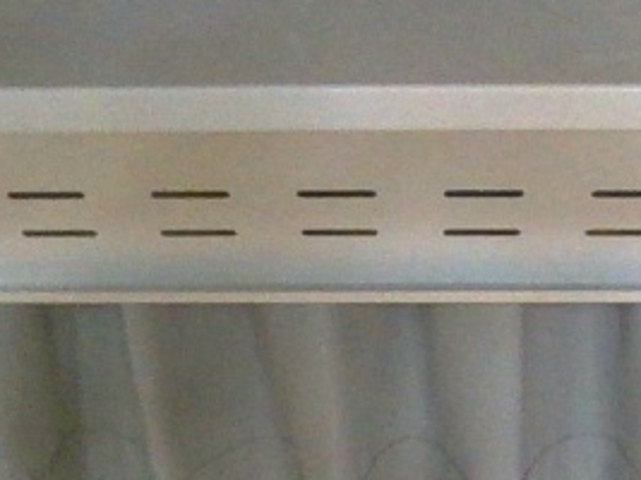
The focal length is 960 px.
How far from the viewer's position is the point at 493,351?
0.683 metres

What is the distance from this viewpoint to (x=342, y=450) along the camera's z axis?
2.419 ft

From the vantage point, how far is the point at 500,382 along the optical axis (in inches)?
27.36

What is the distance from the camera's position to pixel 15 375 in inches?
28.91

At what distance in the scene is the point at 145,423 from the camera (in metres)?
0.753

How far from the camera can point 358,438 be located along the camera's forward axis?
2.464 ft

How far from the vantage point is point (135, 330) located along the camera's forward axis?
0.712 metres

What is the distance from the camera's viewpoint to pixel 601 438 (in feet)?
2.532
